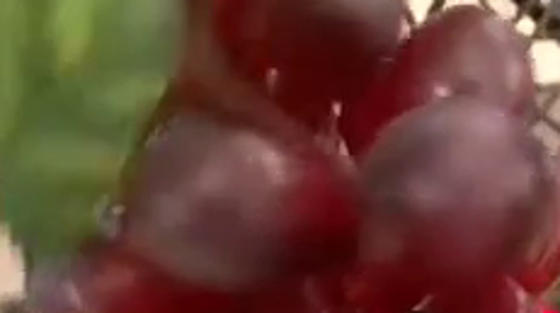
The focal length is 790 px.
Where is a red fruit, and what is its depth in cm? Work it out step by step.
Pixel: (241, 202)
Opposite edges: (134, 183), (352, 240)
Size in pixels = sqrt((352 - 134)^2 + (240 - 183)^2) = 225 px
Actual size ≈ 2.5 cm
Depth = focal length * actual size / size in pixels = 790 * 2.5 / 225 = 8.8 cm
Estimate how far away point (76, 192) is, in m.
0.090
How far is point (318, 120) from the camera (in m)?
0.097
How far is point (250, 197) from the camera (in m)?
0.085
